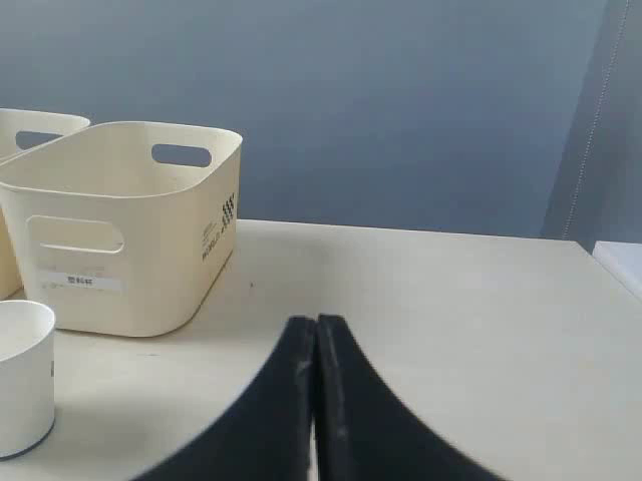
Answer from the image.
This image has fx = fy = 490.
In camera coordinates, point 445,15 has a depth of 0.77 meters.
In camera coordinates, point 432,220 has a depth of 0.91 meters.
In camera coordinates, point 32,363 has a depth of 0.31 meters.
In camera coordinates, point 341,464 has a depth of 0.06 meters.
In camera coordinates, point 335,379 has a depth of 0.09 meters.
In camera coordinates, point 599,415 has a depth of 0.39 meters.
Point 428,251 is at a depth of 0.63 meters.
